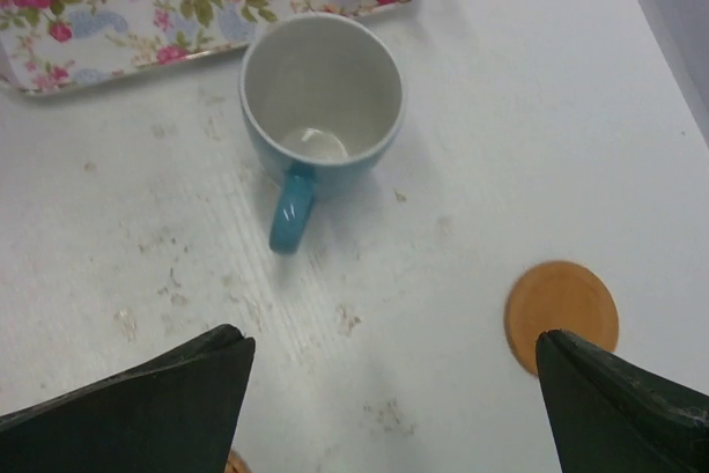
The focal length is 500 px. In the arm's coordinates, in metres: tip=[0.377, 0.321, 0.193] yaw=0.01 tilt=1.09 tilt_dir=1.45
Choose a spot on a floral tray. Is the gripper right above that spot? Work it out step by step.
Floral tray: at (59, 45)
Spot straight below the gripper: (326, 360)
Error right in the picture ≈ -0.175 m
Error up in the picture ≈ 0.196 m
Picture right, in the arm's axes = (cos(yaw), sin(yaw)) = (cos(0.01), sin(0.01)) = (1.000, 0.010)
Picture up, in the arm's axes = (-sin(yaw), cos(yaw)) = (-0.010, 1.000)
Move = error right × picture right + error up × picture up = -0.175 × (1.000, 0.010) + 0.196 × (-0.010, 1.000) = (-0.177, 0.194) m
Goal = tip + move = (0.377, 0.321) + (-0.177, 0.194) = (0.200, 0.515) m
Distance to move = √((-0.177)² + 0.194²) = 0.263 m
Lined up (within 0.02 m)? 0.263 ≥ 0.02, so no
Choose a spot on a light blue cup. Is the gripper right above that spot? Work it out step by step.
Light blue cup: at (320, 75)
Spot straight below the gripper: (326, 360)
Error right in the picture ≈ -0.014 m
Error up in the picture ≈ 0.163 m
Picture right, in the arm's axes = (cos(yaw), sin(yaw)) = (cos(0.01), sin(0.01)) = (1.000, 0.010)
Picture up, in the arm's axes = (-sin(yaw), cos(yaw)) = (-0.010, 1.000)
Move = error right × picture right + error up × picture up = -0.014 × (1.000, 0.010) + 0.163 × (-0.010, 1.000) = (-0.016, 0.163) m
Goal = tip + move = (0.377, 0.321) + (-0.016, 0.163) = (0.361, 0.484) m
Distance to move = √((-0.016)² + 0.163²) = 0.164 m
Lined up (within 0.02 m)? 0.164 ≥ 0.02, so no
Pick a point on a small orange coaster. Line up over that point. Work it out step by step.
Small orange coaster: at (559, 300)
Spot straight below the gripper: (326, 360)
Error right in the picture ≈ 0.166 m
Error up in the picture ≈ 0.044 m
Picture right, in the arm's axes = (cos(yaw), sin(yaw)) = (cos(0.01), sin(0.01)) = (1.000, 0.010)
Picture up, in the arm's axes = (-sin(yaw), cos(yaw)) = (-0.010, 1.000)
Move = error right × picture right + error up × picture up = 0.166 × (1.000, 0.010) + 0.044 × (-0.010, 1.000) = (0.166, 0.046) m
Goal = tip + move = (0.377, 0.321) + (0.166, 0.046) = (0.543, 0.367) m
Distance to move = √(0.166² + 0.046²) = 0.172 m
Lined up to begin with (within 0.02 m)? 0.172 ≥ 0.02, so no
